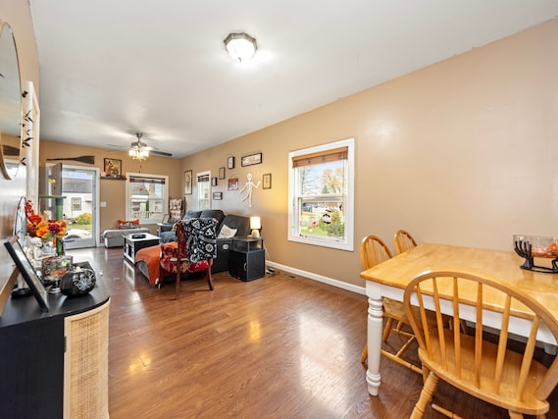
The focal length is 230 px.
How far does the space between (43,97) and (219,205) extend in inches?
136

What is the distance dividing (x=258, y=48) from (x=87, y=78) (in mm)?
2122

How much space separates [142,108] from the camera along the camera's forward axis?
137 inches

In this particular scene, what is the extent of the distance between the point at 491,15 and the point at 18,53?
3323 mm

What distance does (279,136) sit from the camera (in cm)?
408

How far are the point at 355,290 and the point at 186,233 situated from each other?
228 centimetres

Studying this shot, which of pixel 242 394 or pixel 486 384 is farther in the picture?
pixel 242 394

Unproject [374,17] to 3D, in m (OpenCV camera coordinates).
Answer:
(0.73, -1.50, 1.87)

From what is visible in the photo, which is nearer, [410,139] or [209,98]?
[410,139]

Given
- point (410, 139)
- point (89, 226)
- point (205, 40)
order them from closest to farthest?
point (205, 40)
point (410, 139)
point (89, 226)

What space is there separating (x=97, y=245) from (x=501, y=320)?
24.5 ft

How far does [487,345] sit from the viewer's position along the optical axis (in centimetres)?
132

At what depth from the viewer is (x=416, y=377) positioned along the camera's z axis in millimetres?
1664

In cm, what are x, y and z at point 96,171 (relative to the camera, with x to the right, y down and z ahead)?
(-476, -99, 585)

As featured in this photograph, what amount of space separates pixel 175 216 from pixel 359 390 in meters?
6.44

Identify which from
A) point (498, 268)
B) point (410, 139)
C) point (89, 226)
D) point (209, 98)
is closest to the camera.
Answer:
point (498, 268)

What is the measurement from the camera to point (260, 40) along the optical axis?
2072 millimetres

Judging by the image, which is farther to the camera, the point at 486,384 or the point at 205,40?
the point at 205,40

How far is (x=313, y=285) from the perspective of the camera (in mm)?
3409

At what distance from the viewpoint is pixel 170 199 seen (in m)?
7.15

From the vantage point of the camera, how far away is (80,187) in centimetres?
575

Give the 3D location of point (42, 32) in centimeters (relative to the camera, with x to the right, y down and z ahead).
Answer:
(-204, -152, 191)

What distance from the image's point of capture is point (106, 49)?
7.07 ft
